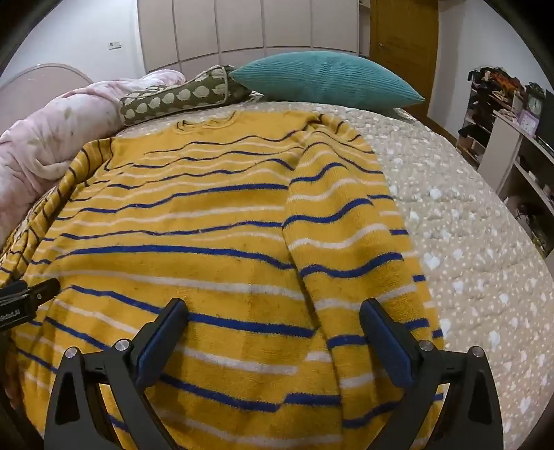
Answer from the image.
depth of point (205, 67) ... 1.49 meters
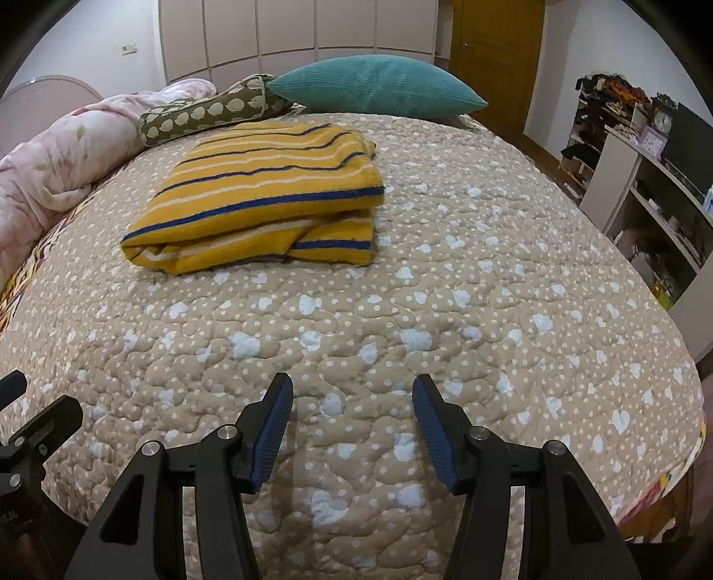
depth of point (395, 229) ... 0.21 meters
